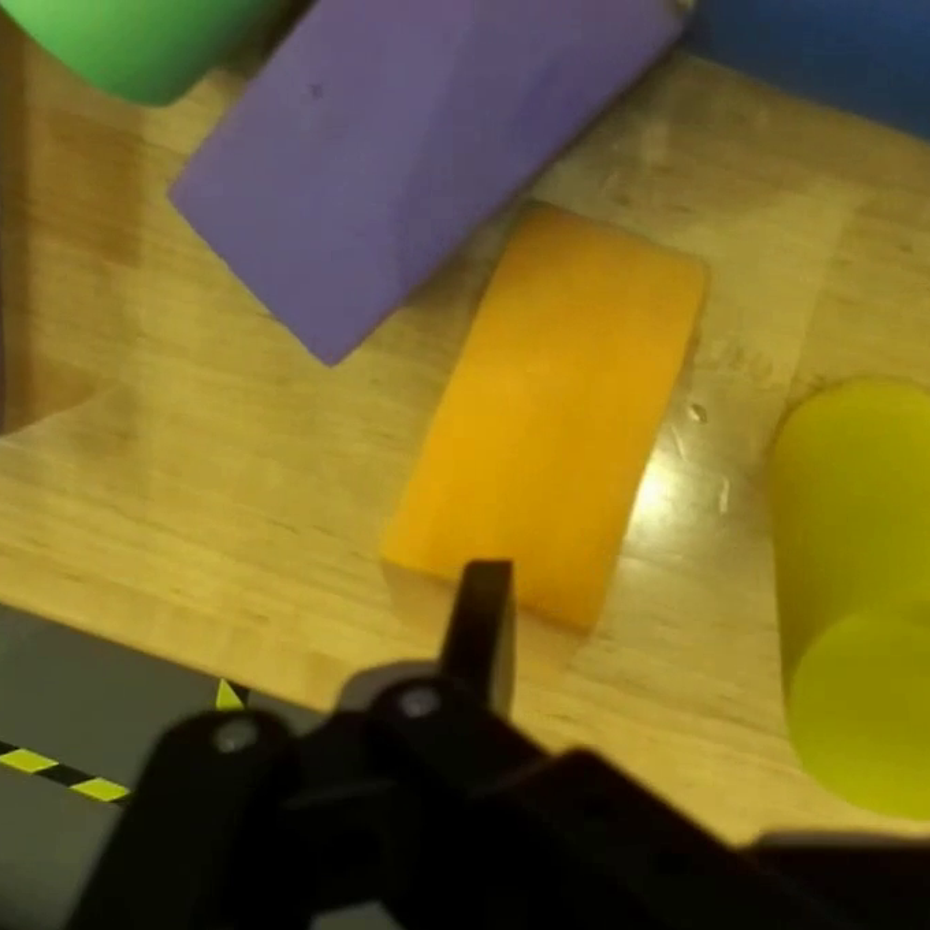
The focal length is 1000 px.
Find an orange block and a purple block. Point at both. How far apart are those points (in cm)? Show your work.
Orange block: at (560, 387), depth ≈ 16.9 cm
Purple block: at (415, 104), depth ≈ 14.9 cm
Gap across the image ≈ 4.5 cm
Depth gap = 16.9 - 14.9 = 2.0 cm
Total distance = sqrt(gap across the image^2 + depth gap^2) = sqrt(4.5^2 + 2.0^2) = 4.9 cm
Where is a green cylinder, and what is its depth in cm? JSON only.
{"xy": [141, 45], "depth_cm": 15.8}
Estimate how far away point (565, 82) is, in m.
0.145
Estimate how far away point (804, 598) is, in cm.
13.2
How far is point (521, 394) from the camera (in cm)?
16.8
